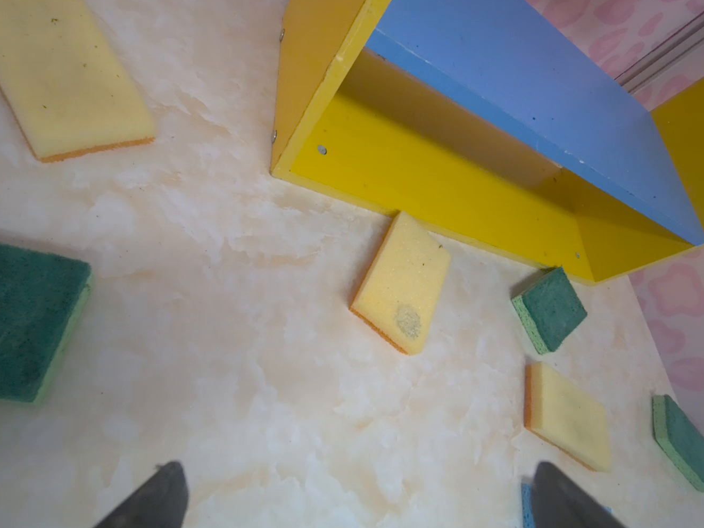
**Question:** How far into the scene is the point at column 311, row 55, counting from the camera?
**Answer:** I'd say 10.6 inches.

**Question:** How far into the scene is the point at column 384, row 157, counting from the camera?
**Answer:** I'd say 15.1 inches.

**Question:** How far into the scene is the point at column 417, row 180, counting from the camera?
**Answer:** I'd say 15.6 inches.

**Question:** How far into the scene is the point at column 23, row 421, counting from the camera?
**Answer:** I'd say 7.0 inches.

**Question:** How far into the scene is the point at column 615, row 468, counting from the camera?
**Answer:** I'd say 16.2 inches.

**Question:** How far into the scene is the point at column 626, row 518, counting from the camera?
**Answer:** I'd say 15.3 inches.

